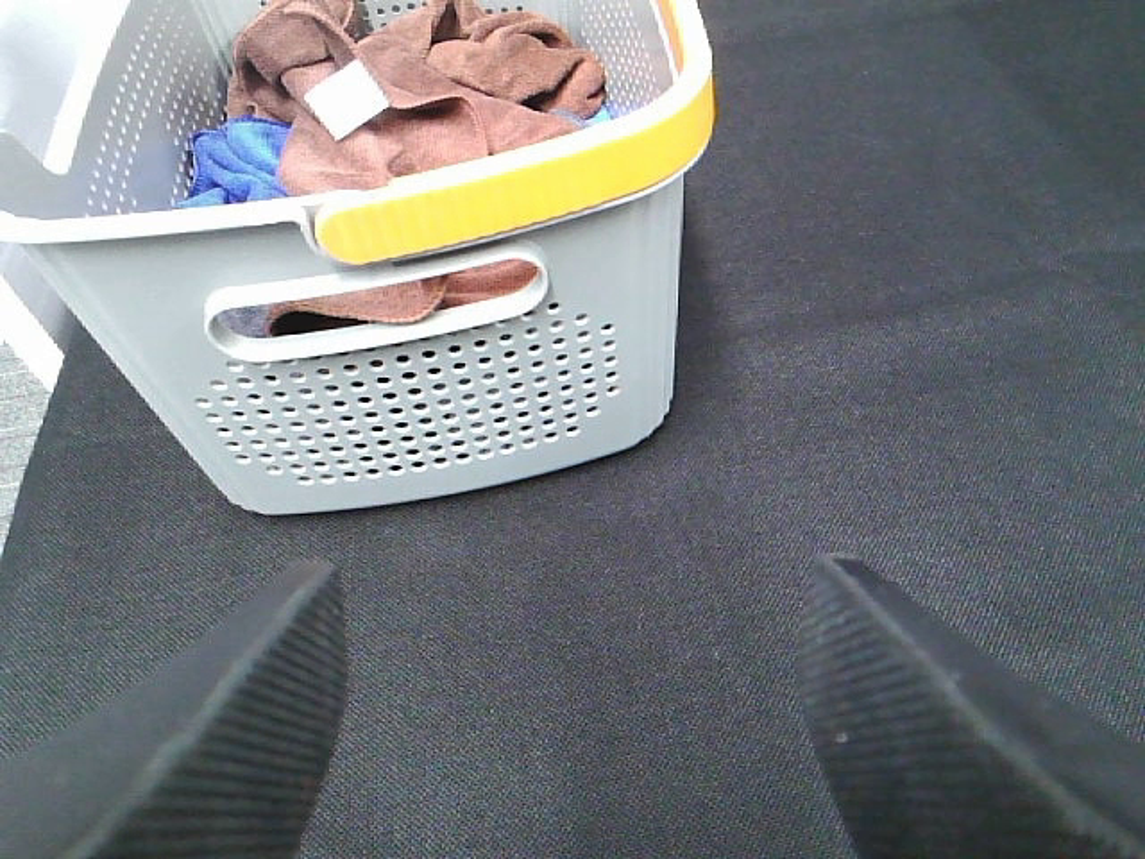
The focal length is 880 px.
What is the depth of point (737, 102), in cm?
62.3
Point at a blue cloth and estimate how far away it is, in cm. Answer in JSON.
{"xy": [222, 160], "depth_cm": 48.8}
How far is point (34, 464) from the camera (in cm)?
46.9
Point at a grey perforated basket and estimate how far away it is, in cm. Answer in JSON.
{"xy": [428, 403], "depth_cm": 37.1}
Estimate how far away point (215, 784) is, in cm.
8.1
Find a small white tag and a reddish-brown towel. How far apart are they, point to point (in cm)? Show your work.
Small white tag: pixel (351, 97), depth ≈ 44.7 cm
Reddish-brown towel: pixel (469, 104), depth ≈ 45.1 cm
Gap across the image ≈ 5.9 cm
Depth gap = 45.1 − 44.7 = 0.4 cm
Distance = √(gap across the image² + depth gap²) = √(5.9² + 0.4²) = 5.9 cm
